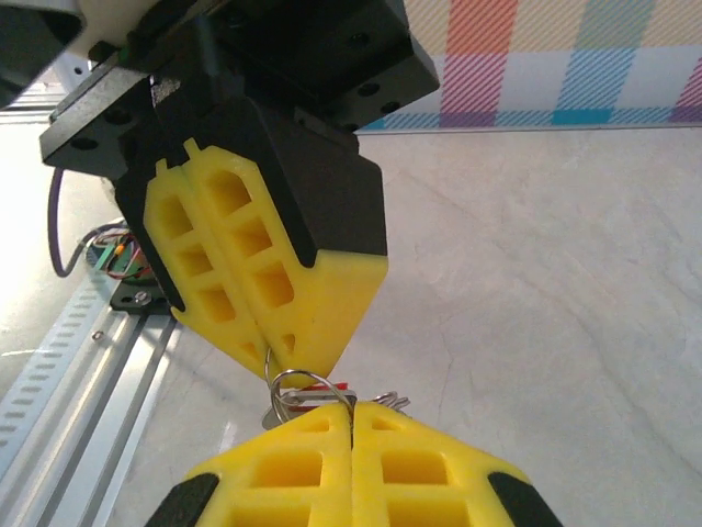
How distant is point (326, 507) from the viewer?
0.184 ft

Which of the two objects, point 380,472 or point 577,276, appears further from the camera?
point 577,276

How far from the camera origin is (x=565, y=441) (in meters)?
0.296

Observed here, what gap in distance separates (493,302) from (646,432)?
0.472 ft

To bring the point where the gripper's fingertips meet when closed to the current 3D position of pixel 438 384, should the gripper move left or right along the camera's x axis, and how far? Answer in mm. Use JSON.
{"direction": "right", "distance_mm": 70}

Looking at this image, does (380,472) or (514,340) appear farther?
(514,340)

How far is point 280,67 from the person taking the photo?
11.0 cm

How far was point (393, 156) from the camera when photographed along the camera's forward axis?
1.862 ft

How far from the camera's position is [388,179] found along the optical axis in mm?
531

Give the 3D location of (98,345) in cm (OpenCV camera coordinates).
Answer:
(-22.0, 7.1, 38.1)

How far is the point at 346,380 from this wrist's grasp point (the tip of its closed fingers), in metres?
0.254

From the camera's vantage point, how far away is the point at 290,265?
0.097 m

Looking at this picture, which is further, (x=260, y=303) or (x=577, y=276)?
(x=577, y=276)

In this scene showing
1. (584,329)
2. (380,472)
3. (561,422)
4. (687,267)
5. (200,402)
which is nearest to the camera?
(380,472)

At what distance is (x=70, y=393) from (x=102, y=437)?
56 mm

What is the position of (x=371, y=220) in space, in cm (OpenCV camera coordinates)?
(0.7, -1.2, 11.8)

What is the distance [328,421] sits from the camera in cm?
8.2

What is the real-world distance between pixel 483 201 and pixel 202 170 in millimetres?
436

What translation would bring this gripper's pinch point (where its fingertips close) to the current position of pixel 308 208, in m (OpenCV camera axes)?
(-0.010, -0.048, 0.002)

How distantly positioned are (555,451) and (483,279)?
0.530ft

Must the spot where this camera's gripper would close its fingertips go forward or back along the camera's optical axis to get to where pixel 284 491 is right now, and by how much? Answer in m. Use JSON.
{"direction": "back", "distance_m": 0.033}

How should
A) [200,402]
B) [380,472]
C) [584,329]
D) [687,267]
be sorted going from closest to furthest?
[380,472] → [200,402] → [584,329] → [687,267]

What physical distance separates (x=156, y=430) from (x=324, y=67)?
304 mm

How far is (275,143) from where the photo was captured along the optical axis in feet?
0.296

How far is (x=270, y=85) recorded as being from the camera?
108 millimetres

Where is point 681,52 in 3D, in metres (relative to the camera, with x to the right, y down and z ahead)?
(0.464, -0.294, 0.591)

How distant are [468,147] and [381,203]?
488 mm
